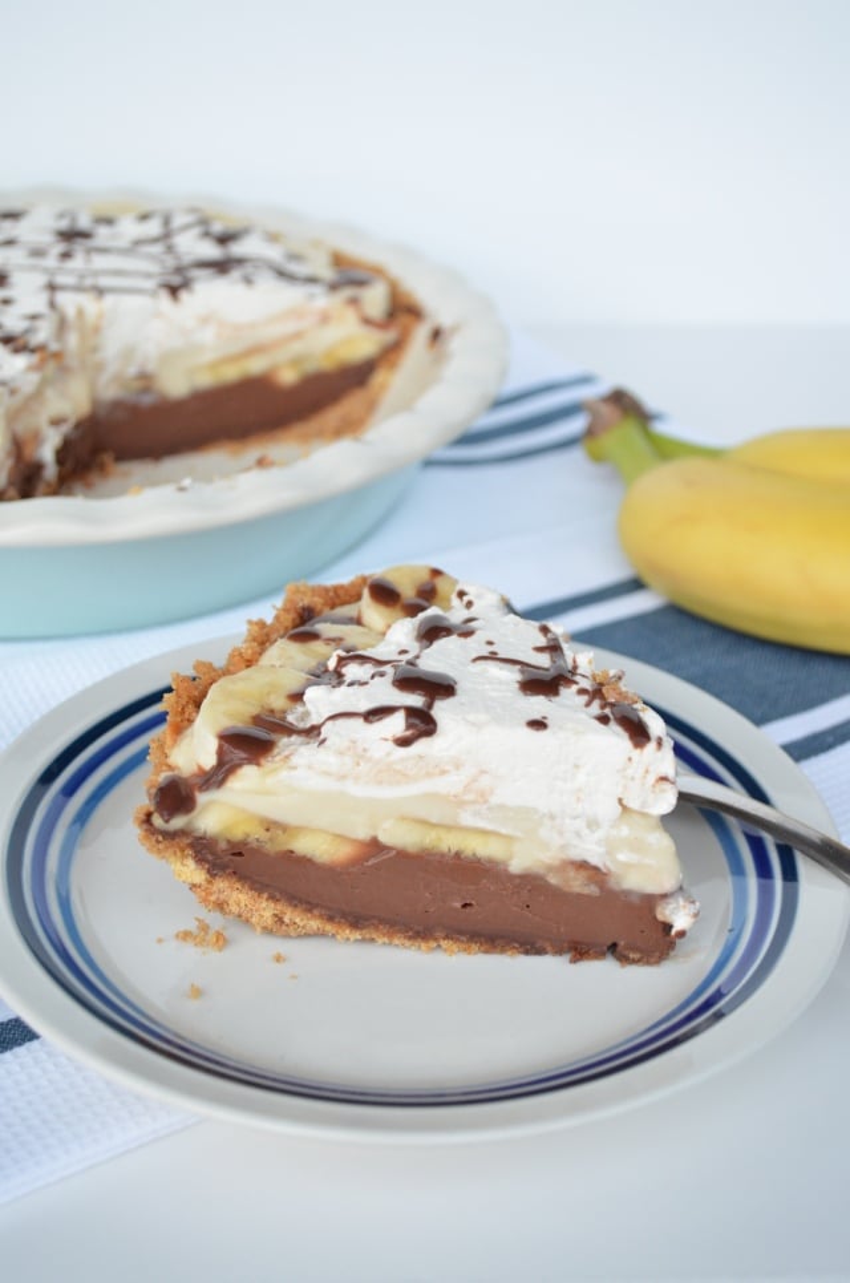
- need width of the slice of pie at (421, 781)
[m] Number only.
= 0.077
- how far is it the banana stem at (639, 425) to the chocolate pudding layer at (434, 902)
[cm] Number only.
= 26.8
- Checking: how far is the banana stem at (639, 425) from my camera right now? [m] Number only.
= 0.699
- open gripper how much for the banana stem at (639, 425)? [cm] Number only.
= 2.3
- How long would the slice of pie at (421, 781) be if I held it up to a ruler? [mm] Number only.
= 109
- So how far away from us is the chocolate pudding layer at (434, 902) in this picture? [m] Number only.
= 0.471
